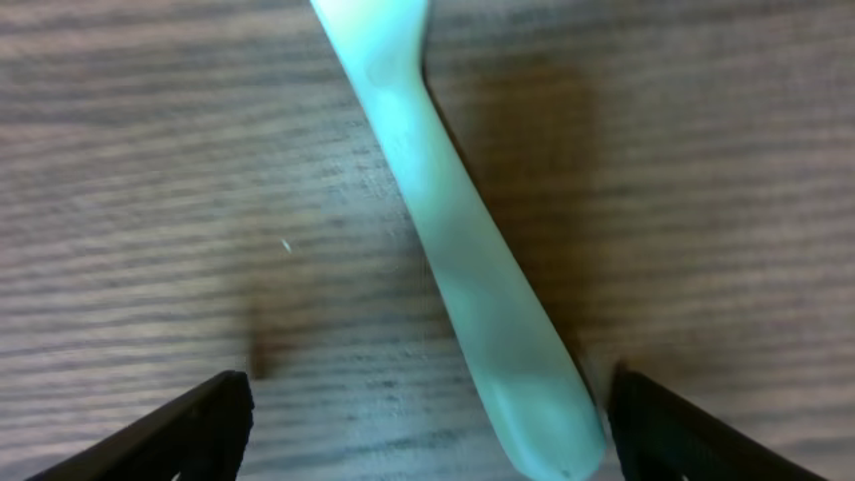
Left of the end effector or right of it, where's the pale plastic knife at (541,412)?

right

